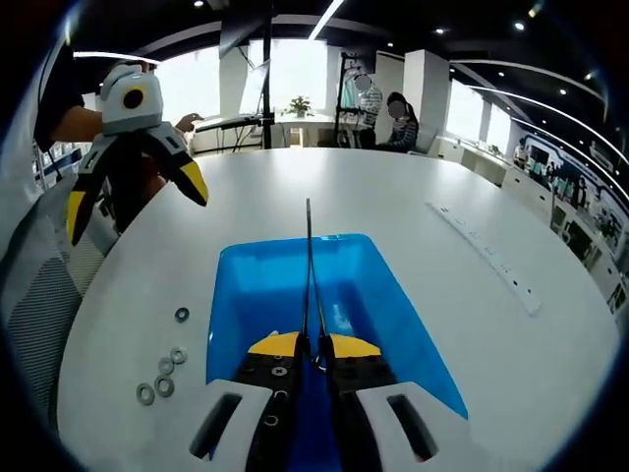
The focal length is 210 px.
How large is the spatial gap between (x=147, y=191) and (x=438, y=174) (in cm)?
113.8

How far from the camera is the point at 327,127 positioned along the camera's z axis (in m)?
1.977

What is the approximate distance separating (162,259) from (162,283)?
4.6 centimetres

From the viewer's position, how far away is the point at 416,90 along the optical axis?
2834 millimetres

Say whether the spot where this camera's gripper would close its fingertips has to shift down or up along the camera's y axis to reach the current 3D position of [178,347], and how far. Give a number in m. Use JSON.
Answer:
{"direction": "down", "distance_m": 0.027}

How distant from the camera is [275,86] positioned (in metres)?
2.991

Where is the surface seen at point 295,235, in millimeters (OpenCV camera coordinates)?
(-25, -7, 263)

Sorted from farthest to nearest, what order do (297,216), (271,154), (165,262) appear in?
(271,154), (297,216), (165,262)

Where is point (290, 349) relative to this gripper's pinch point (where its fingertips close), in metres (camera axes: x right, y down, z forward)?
(-0.016, -0.011, -0.038)

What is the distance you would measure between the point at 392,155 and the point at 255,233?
659 mm

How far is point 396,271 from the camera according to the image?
0.217 m

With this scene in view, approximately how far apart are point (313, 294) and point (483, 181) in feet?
2.877

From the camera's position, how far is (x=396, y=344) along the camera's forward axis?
123mm

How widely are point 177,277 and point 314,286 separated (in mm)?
152

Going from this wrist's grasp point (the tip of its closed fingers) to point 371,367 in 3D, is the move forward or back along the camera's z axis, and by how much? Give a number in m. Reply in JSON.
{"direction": "back", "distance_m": 0.054}

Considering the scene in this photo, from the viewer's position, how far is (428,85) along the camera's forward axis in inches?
103.85

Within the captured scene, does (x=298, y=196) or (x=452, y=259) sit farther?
(x=298, y=196)

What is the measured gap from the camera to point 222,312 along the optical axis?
0.389ft

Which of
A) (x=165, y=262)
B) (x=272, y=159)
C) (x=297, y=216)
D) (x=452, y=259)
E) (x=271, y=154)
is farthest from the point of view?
(x=271, y=154)

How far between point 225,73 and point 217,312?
446.9 cm

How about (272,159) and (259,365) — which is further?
(272,159)

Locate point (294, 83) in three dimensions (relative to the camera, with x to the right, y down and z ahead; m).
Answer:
(-0.386, -2.918, 3.013)

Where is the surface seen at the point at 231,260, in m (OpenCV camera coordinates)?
(-0.065, 0.014, 0.151)

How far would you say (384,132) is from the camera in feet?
8.101

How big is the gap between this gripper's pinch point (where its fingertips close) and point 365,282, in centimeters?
6.5

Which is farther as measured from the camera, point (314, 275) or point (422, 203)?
point (422, 203)

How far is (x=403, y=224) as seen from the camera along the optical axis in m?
0.299
